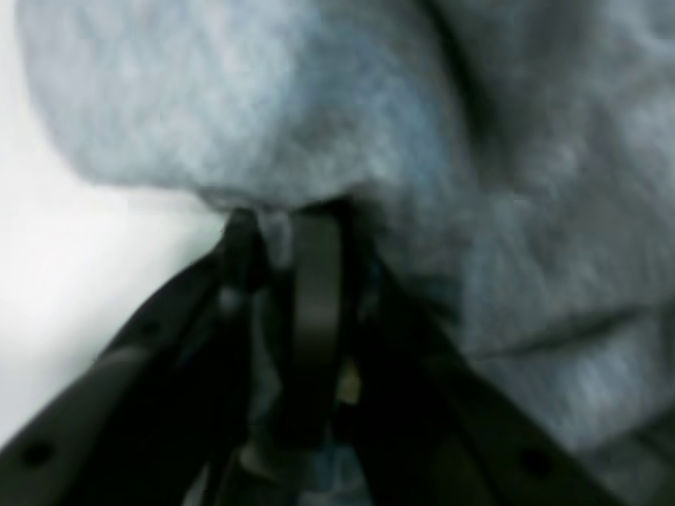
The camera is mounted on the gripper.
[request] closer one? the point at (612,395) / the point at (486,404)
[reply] point at (486,404)
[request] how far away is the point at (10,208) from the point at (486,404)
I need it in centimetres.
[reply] 10.7
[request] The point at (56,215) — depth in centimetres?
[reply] 12.0
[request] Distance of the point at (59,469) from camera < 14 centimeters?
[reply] yes
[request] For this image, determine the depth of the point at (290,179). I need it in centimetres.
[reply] 10.7
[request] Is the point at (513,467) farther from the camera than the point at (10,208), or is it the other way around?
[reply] point at (10,208)
